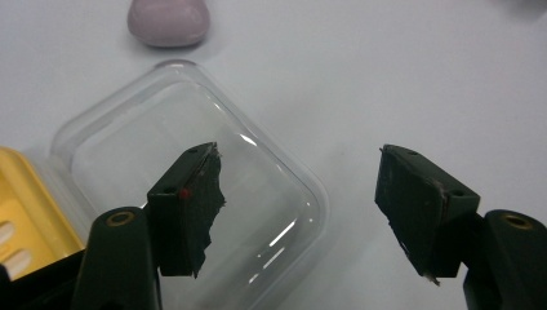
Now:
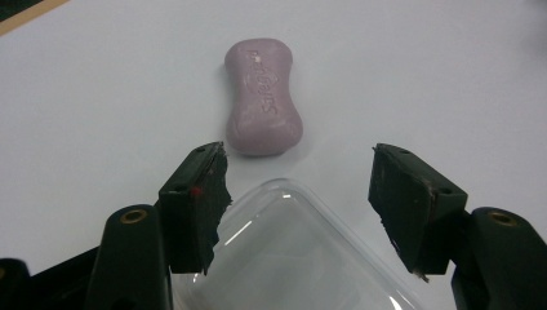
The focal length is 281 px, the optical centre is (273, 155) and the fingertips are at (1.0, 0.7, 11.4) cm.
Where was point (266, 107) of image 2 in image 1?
out of view
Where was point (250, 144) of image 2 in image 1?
[150, 28]
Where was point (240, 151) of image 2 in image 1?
[141, 38]
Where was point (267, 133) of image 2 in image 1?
[170, 19]
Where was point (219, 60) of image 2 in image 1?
out of view
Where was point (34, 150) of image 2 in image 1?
out of view
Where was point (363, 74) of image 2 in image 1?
out of view
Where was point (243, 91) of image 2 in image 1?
out of view
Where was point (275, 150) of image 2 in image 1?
[179, 39]
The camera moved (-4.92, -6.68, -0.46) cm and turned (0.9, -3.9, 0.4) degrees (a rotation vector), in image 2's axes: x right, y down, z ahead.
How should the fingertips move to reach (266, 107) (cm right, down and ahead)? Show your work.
Same point in image 1: out of view, so can't triangulate
Depth ≈ 18.0 cm
Right of the camera = (x − centre x) × depth ÷ focal length = (266 − 273) × 18.0 ÷ 281 = -0.4 cm
Down from the camera = (y − centre y) × depth ÷ focal length = (107 − 155) × 18.0 ÷ 281 = -3.1 cm
From the fingertips = (right, down, depth) − fingertips = (-0.4, -3.1, 18.0) − (1.0, 0.7, 11.4) = (-1.4, -3.8, 6.6) cm
Between the fingers? no
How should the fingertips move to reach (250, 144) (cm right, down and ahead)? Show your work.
Same point in image 1: (150, 28)
Lens distortion: small
Without the rotation = (150, 28) rotated by (-0.9, 3.9, -0.4) degrees = (172, 37)
Shift in y = 37 − 144 = -107 px
Pixels from centre = 37 − 155 = -118 px
Depth = (focal length × move down − pixels from centre × move ahead) ÷ shift = (281 × (-6.68) − (-118) × (-0.46)) ÷ (-107) = (-1877.08 − 54.28) ÷ (-107) = -1931.36 ÷ (-107) = 18.1 cm
Right of the camera = (x − centre x) × depth ÷ focal length = (250 − 273) × 18.1 ÷ 281 = -1.5 cm
Down from the camera = (y − centre y) × depth ÷ focal length = (144 − 155) × 18.1 ÷ 281 = -0.7 cm
From the fingertips = (right, down, depth) − fingertips = (-1.5, -0.7, 18.1) − (1.0, 0.7, 11.4) = (-2.5, -1.4, 6.7) cm
Between the fingers? no
